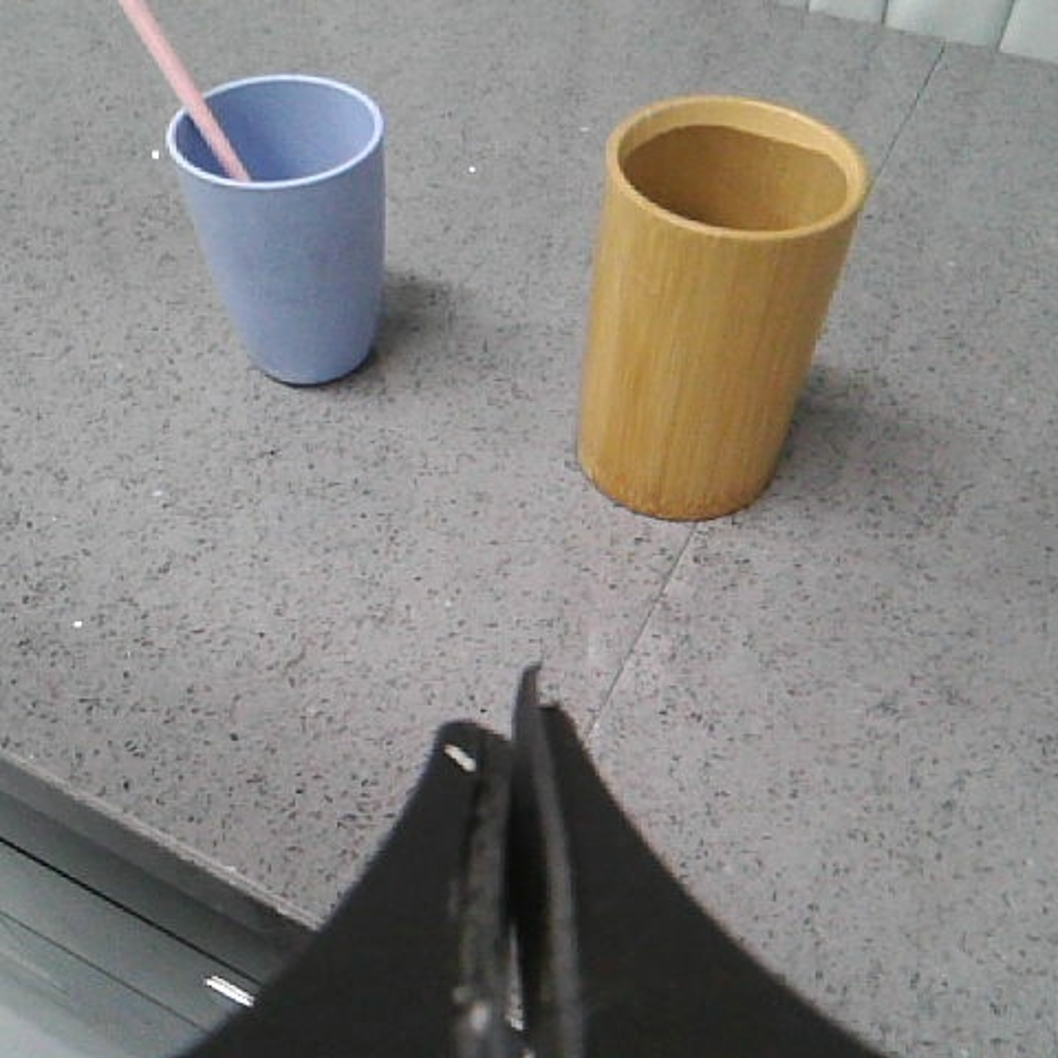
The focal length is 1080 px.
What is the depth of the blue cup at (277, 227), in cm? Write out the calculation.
Real span ≈ 11.9 cm
Endpoints: (274, 75), (281, 380)
Apparent span = sqrt((281 - 274)^2 + (380 - 75)^2) = 305 px
Depth = focal length * real span / apparent span = 1080 * 11.9 / 305 = 42.1 cm
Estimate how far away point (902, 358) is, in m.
0.48
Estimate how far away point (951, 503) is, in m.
0.42
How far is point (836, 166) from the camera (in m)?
0.35
